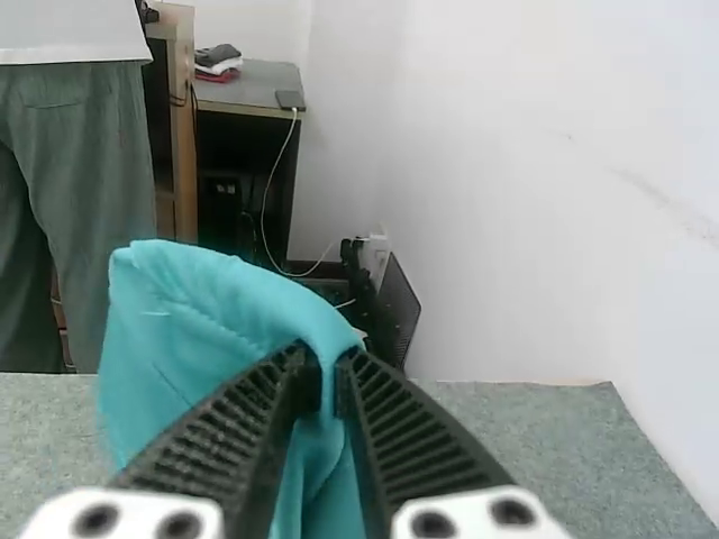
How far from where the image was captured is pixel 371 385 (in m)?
0.109

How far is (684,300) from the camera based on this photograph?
0.519 m

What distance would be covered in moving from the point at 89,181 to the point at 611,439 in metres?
0.823

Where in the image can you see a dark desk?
[242, 112]

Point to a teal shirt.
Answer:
(192, 326)

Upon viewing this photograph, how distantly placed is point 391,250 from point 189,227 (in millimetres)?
568

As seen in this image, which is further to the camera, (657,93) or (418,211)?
(418,211)

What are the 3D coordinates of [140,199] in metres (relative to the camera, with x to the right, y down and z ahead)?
(-0.362, -0.111, 0.874)

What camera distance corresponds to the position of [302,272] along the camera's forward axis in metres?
1.812

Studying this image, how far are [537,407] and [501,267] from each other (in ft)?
1.130

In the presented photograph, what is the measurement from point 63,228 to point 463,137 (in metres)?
0.745

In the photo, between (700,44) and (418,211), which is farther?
(418,211)

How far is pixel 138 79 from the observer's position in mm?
807

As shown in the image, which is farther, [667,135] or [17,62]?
[17,62]

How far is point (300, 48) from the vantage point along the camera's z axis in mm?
1685

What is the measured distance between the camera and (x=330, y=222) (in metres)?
1.820

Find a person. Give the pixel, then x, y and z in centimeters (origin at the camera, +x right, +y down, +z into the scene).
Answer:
(67, 168), at (-44.2, -14.7, 79.5)

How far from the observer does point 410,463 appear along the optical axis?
88 mm

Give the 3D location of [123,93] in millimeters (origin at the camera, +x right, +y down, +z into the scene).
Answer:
(-354, -263, 791)

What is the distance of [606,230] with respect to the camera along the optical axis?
632 millimetres
